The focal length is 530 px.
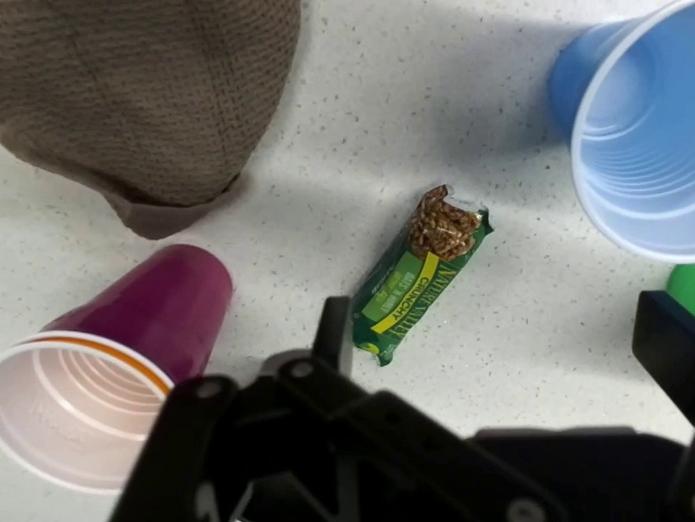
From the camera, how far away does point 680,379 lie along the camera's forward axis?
13.0 cm

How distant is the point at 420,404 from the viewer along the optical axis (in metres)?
0.39

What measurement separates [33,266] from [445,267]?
275mm

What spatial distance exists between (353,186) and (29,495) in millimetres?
415

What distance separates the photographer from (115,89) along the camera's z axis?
0.832ft

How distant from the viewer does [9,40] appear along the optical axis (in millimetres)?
238

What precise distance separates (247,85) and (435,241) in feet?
0.42

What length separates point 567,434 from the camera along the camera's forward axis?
3.76 inches

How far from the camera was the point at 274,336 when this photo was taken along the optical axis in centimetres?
37.8

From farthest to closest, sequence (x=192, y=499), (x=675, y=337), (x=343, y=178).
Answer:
(x=343, y=178) → (x=675, y=337) → (x=192, y=499)

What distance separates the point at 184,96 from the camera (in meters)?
0.26

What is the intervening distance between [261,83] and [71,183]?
15.6cm

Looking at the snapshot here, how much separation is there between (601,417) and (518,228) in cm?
16.8

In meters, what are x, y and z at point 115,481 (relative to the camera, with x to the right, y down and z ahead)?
(-0.111, 0.106, 0.266)

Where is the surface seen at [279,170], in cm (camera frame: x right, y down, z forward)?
(-4.0, -5.4, 32.0)

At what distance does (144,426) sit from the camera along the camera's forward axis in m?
0.28

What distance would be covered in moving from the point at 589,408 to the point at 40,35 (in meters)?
0.39

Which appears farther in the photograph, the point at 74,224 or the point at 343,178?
the point at 74,224

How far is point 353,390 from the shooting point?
106mm

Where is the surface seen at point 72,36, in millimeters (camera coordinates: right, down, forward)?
(-117, -96, 238)

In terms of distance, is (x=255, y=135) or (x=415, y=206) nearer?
(x=255, y=135)

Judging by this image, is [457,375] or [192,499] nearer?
[192,499]

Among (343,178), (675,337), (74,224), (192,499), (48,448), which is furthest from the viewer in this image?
(74,224)
